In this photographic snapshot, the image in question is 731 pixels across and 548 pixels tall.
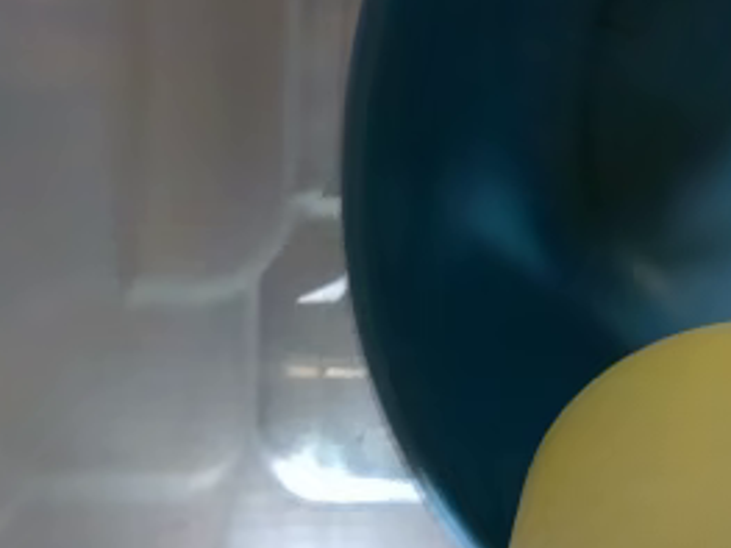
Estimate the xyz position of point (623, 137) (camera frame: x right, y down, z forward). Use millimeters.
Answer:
(53, -28, 183)

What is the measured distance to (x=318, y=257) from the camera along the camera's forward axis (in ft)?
0.658

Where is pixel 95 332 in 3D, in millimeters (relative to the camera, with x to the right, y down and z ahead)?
(-58, 13, 203)

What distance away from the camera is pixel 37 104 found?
190mm

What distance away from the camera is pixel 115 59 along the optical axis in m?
0.188

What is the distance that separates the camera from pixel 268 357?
0.206 meters

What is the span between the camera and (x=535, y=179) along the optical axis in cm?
18.0

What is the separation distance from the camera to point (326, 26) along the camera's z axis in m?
0.188

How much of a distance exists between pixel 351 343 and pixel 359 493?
3.9cm

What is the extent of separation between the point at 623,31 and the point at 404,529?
125 mm

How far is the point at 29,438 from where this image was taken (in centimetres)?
20.8

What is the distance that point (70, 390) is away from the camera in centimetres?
20.6

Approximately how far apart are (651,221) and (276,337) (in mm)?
86

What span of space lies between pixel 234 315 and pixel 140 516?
2.15 inches

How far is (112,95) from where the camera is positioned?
190mm

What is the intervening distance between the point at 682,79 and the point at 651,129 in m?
0.011

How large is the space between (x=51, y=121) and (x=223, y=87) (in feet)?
0.114

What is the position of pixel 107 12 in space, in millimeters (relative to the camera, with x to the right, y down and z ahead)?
(-49, -50, 186)
